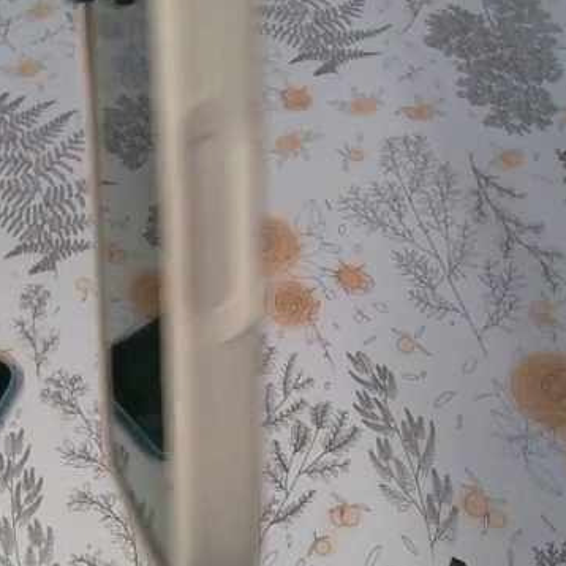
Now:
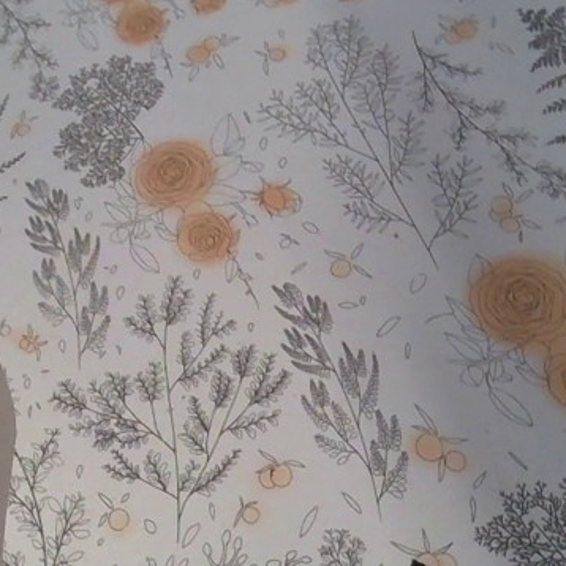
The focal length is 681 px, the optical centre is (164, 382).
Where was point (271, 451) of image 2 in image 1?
[341, 494]
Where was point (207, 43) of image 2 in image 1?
[295, 136]
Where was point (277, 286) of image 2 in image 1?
[351, 354]
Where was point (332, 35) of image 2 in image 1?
[403, 146]
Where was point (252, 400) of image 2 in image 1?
[326, 449]
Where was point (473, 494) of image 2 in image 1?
[511, 547]
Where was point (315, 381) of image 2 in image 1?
[381, 438]
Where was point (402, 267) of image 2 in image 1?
[456, 351]
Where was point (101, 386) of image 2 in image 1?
hidden
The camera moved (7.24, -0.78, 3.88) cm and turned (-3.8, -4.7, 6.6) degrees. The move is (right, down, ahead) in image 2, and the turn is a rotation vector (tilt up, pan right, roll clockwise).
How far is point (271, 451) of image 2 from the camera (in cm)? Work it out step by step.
In image 1: (341, 494)
Lens distortion: small
Corrected for the turn = (341, 494) rotated by (3.8, 4.7, -6.6) degrees = (410, 426)
Parallax in x = 410 - 271 = 139 px
Pixels from centre = 410 - 164 = 246 px
Depth = (focal length * move right - pixels from centre * move ahead) / parallax = (681 * 7.24 - 246 * 3.88) / 139 = (4930.44 - 954.48) / 139 = 3975.96 / 139 = 28.6 cm
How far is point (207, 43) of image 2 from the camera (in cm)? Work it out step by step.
In image 1: (295, 136)
Lens distortion: small
Corrected for the turn = (295, 136) rotated by (3.8, 4.7, -6.6) degrees = (325, 61)
Parallax in x = 325 - 207 = 118 px
Pixels from centre = 325 - 164 = 161 px
Depth = (focal length * move right - pixels from centre * move ahead) / parallax = (681 * 7.24 - 161 * 3.88) / 118 = (4930.44 - 624.68) / 118 = 4305.76 / 118 = 36.5 cm
